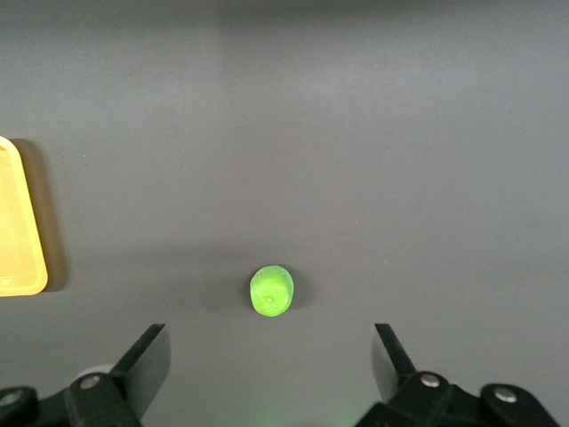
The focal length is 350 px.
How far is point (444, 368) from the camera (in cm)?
62.8
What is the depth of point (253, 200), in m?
0.567
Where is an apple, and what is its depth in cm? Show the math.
Pixel: (272, 291)
Endpoints: (271, 265), (271, 317)
Size in the image = 317 - 265 = 52 px
True size ≈ 8.3 cm
Depth = focal length · true size / size in the image = 350 · 8.3 / 52 = 55.9 cm
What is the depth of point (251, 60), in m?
0.519
